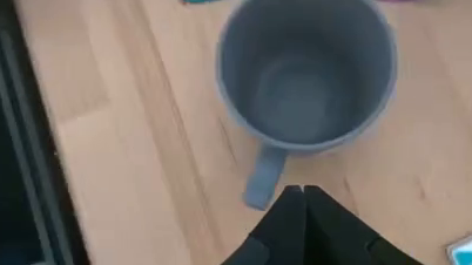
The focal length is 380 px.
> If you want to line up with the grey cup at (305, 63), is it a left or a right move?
right
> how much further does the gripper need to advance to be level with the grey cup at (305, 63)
15.6 centimetres
